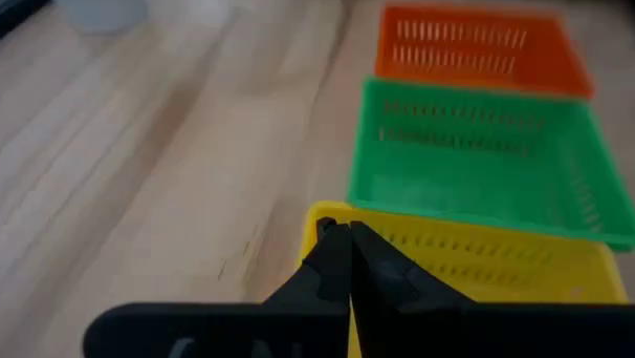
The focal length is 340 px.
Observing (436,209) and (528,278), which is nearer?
(528,278)

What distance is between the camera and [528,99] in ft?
0.796

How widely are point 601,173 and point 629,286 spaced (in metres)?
0.084

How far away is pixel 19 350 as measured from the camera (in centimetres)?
21.5

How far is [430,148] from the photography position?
11.28 inches

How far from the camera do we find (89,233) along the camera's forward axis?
0.258 m

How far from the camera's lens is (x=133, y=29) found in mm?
411

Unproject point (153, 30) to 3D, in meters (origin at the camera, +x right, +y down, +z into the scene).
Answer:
(-0.197, -0.177, 0.408)

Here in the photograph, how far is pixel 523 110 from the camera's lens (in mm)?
251

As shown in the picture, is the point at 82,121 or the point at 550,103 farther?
the point at 82,121

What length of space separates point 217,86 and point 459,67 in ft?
0.808

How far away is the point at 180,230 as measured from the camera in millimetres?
257

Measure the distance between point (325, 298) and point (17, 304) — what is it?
0.901ft

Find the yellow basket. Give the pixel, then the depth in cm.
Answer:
(498,259), 19.9 cm

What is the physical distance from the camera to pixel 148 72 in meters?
0.363

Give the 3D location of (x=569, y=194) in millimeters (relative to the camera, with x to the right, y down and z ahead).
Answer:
(176, 11, 233)

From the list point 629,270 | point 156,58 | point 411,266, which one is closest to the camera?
point 411,266

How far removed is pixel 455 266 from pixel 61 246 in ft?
0.927
